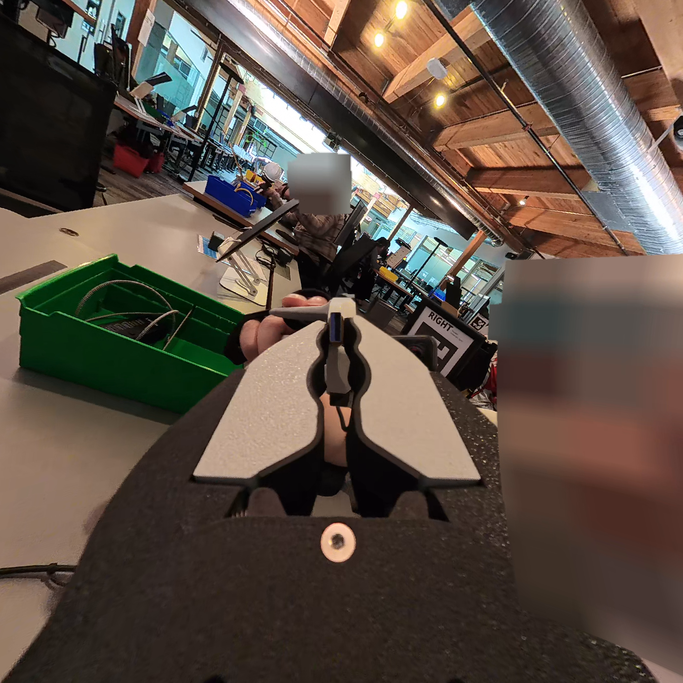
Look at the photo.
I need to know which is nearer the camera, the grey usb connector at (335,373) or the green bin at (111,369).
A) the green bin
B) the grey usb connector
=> B)
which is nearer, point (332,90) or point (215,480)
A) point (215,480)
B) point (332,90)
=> A)
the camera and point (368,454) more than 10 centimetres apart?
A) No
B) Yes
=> A)
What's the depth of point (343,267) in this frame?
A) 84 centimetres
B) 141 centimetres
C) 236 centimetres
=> C)
